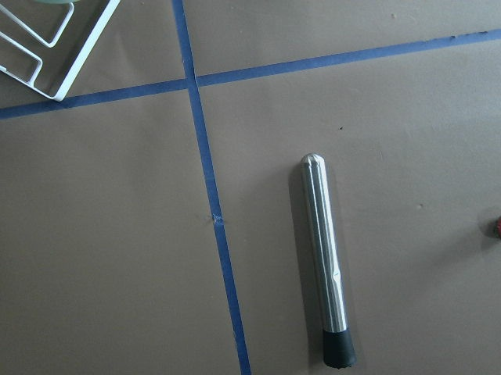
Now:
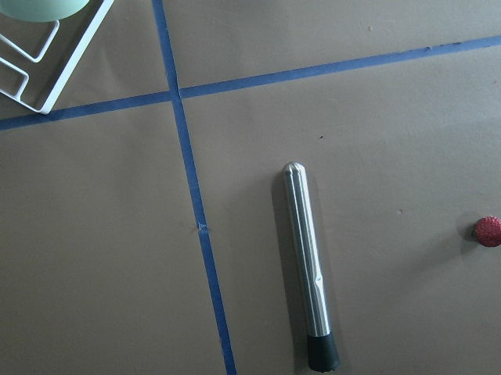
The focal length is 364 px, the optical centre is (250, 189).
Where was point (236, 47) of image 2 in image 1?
[255, 34]
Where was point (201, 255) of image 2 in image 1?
[216, 247]
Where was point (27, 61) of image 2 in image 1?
[40, 46]
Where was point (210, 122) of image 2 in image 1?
[227, 111]
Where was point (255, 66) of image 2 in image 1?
[274, 53]
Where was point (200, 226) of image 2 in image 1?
[216, 218]
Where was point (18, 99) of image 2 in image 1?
[31, 85]
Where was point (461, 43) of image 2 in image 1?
[487, 32]
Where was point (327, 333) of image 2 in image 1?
[344, 329]
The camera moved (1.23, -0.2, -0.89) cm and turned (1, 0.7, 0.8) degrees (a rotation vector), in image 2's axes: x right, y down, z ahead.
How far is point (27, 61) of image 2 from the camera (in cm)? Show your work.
Match in image 1: (40, 46)
Lens distortion: small
Corrected for the turn = (40, 46) rotated by (-1, -0.7, -0.8) degrees = (34, 55)
Shift in x = 34 - 27 = 7 px, too small to triangulate
Depth ≈ 33.7 cm
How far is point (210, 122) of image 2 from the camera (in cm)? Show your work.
Match in image 1: (227, 111)
Lens distortion: small
Corrected for the turn = (227, 111) rotated by (-1, -0.7, -0.8) degrees = (222, 118)
Shift in x = 222 - 210 = 12 px
Pixels from centre = 222 - 250 = -28 px
Depth = (focal length · move right - pixels from centre · move ahead) / shift = (364 · 1.23 - (-28) · (-0.89)) / 12 = (447.72 - 24.92) / 12 = 422.8 / 12 = 35.2 cm
